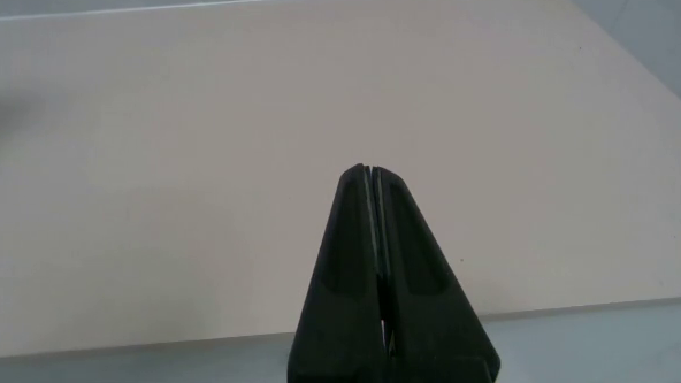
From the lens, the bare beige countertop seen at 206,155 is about 16.7 in away.
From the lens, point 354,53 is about 21.8 in away.
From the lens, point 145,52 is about 22.9 in away.
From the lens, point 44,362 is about 11.3 in away.
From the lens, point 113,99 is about 19.7 in away.
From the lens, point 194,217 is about 14.5 in away.
